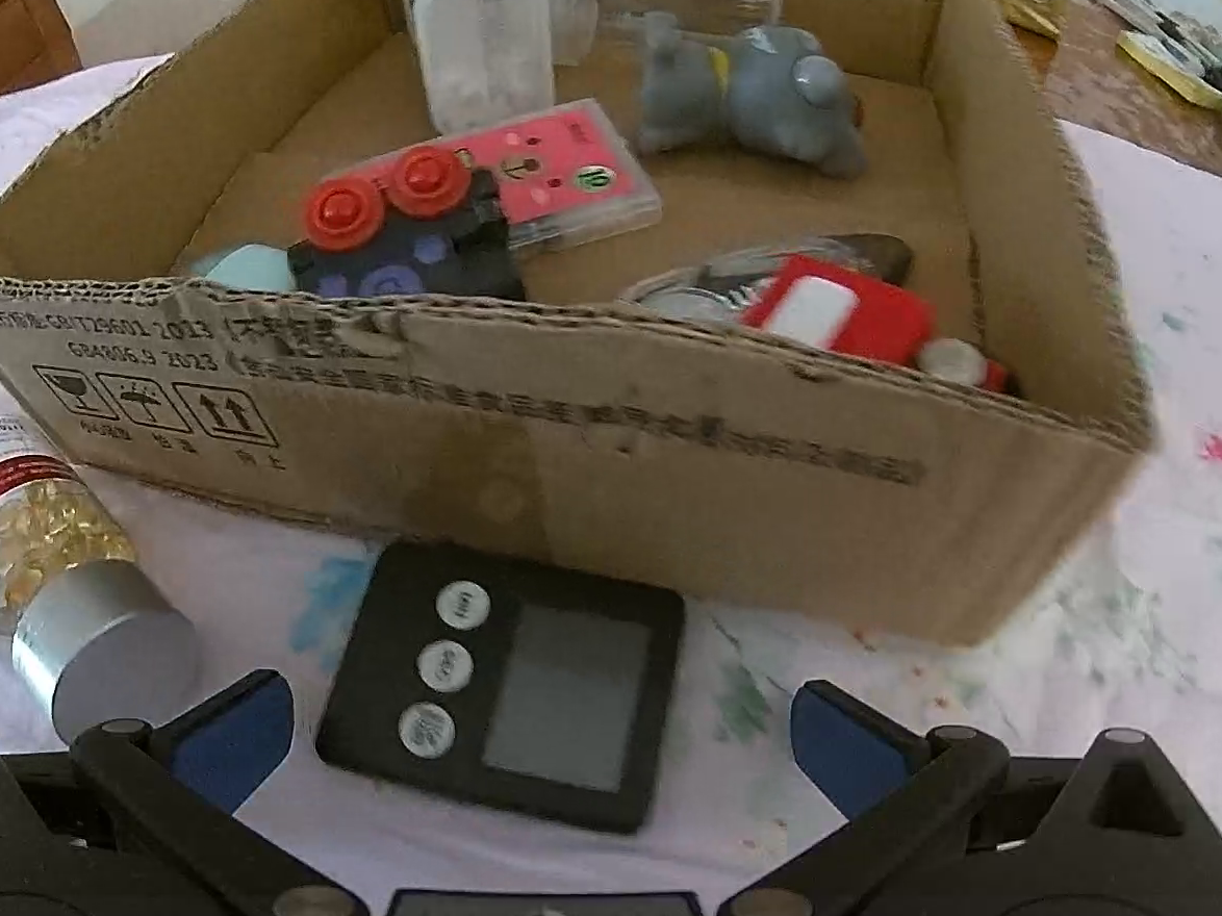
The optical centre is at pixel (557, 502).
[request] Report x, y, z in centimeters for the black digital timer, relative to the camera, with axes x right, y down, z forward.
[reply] [-0.8, 3.6, 15.1]
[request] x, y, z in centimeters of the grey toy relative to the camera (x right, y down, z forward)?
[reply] [6.6, -11.9, 19.6]
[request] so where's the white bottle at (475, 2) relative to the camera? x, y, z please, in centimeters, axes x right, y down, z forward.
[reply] [-2.0, -14.7, 19.4]
